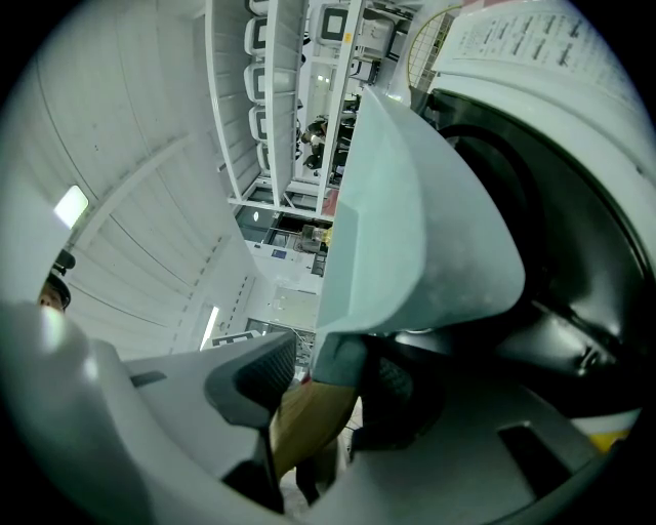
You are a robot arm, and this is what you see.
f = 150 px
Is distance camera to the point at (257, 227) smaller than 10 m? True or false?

true

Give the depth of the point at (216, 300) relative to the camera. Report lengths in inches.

110.7 in

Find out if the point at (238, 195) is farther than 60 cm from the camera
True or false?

true

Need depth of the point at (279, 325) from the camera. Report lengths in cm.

391.3 cm

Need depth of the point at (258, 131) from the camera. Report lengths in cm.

95.9 cm

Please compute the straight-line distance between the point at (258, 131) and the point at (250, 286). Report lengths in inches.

159.0 in

